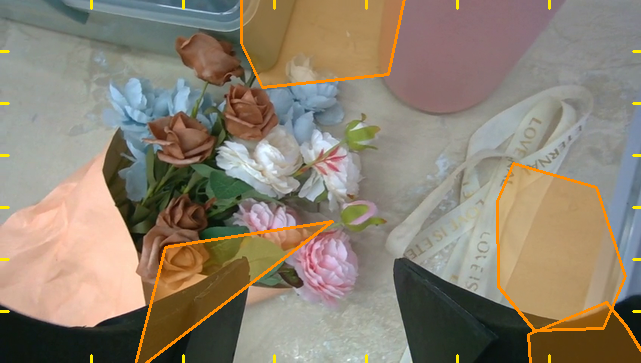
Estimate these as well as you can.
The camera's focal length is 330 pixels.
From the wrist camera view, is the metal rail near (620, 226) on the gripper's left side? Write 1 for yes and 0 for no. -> 0
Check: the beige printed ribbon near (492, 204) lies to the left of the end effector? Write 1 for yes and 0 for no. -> 0
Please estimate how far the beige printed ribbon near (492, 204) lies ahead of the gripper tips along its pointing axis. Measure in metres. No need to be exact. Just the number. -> 0.13
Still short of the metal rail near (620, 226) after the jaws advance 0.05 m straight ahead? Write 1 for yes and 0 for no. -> 1
